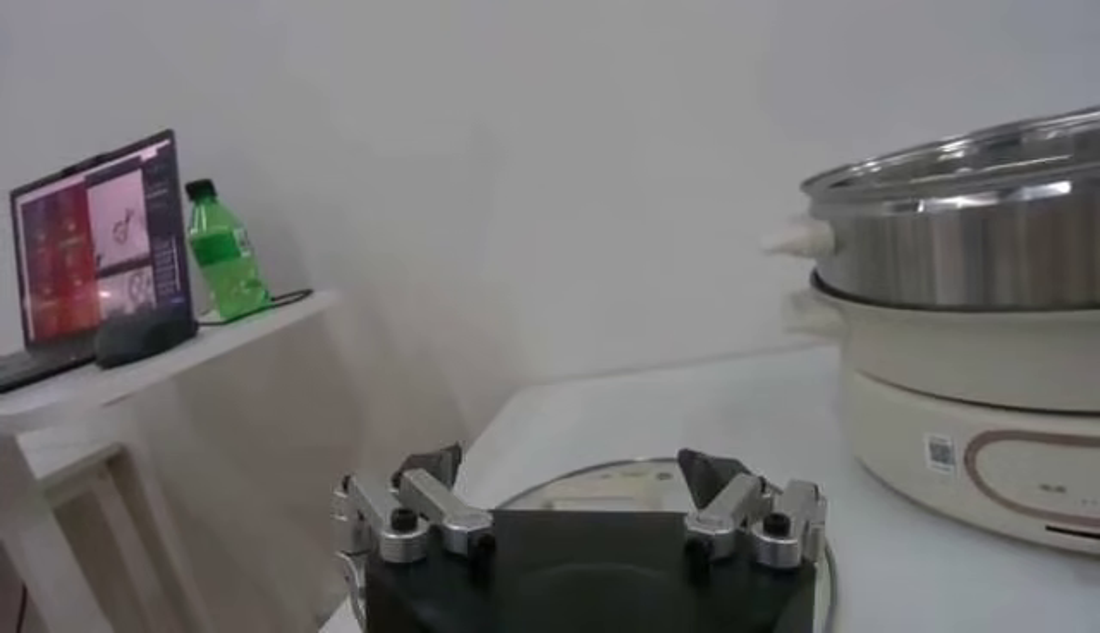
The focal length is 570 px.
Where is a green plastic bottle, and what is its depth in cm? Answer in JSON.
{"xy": [224, 251], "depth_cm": 67.0}
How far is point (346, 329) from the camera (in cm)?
92.6
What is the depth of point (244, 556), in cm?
119.2
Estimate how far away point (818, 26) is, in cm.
60.1
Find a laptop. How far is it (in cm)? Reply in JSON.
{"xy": [97, 215], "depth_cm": 81.3}
